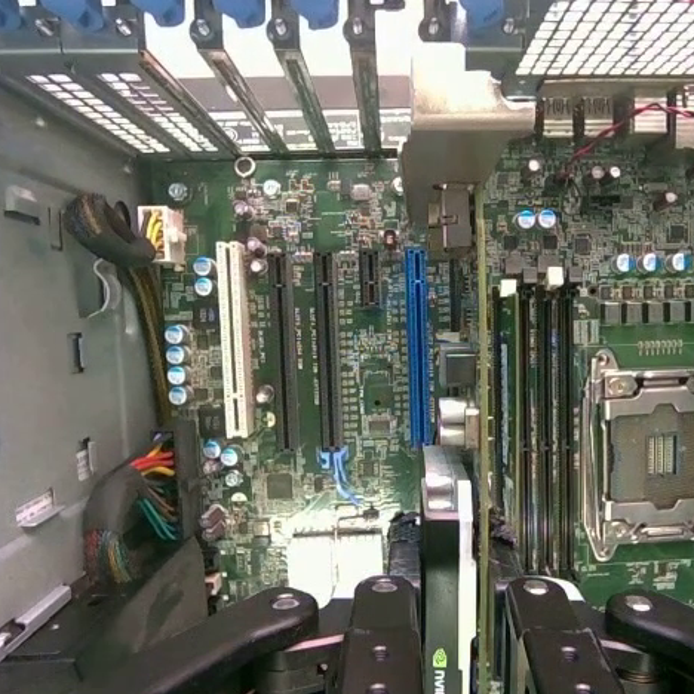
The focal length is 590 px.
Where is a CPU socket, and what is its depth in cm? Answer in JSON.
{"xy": [662, 426], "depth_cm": 27.7}
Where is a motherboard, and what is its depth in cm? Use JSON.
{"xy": [662, 458], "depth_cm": 27.9}
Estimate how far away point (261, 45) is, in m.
0.158
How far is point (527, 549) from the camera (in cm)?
27.9
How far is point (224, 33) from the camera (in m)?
0.154
